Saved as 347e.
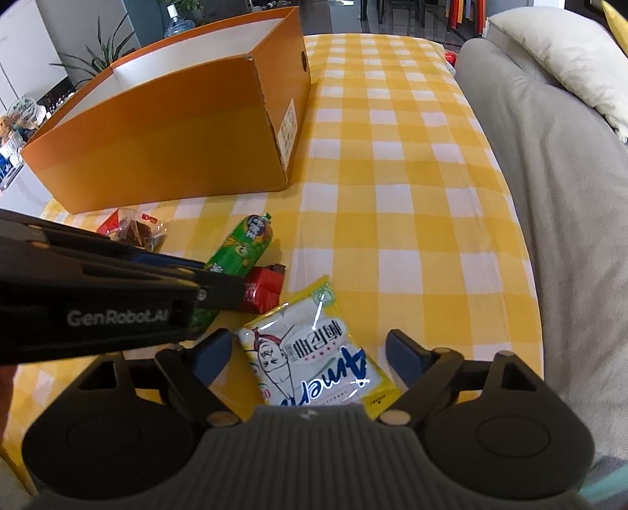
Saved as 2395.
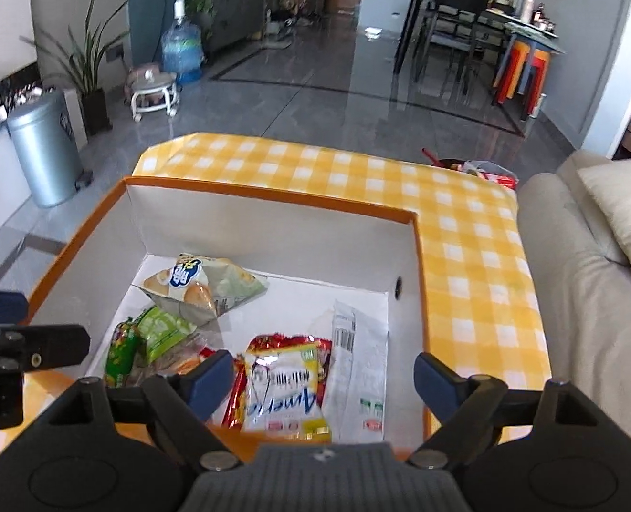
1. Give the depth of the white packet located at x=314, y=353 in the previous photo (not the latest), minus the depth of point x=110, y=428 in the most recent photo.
3.1 in.
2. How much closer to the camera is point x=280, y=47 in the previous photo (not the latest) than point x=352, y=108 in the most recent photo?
65.6 in.
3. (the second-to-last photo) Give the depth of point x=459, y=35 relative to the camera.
64.5 in.
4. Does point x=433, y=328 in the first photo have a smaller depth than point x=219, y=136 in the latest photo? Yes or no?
Yes.
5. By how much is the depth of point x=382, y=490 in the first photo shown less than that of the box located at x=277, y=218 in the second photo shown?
11.7 in.
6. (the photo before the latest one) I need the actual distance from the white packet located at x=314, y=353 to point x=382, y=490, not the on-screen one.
4.0 in.
